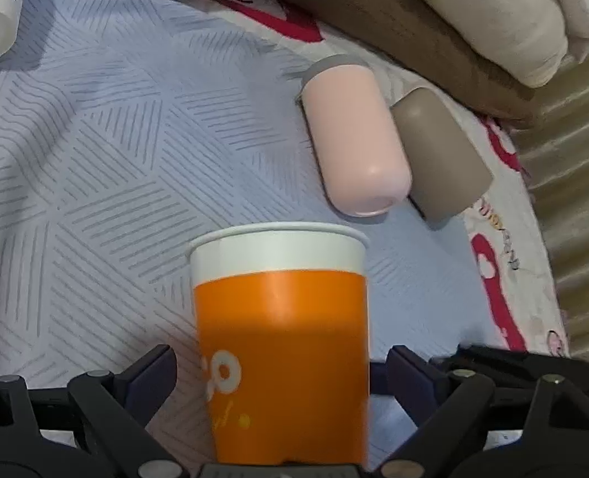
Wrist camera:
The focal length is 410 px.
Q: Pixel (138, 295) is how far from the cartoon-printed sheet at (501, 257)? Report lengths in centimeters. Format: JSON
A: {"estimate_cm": 50.5}
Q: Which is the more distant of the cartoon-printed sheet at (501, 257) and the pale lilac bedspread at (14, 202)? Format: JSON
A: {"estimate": "cartoon-printed sheet"}
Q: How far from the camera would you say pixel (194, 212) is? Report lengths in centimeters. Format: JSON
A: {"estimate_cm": 21.6}
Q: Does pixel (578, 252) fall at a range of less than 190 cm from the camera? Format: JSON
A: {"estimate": true}
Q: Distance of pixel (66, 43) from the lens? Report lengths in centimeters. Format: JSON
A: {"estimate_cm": 20.3}
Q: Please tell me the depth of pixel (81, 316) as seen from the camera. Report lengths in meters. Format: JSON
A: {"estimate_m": 0.158}
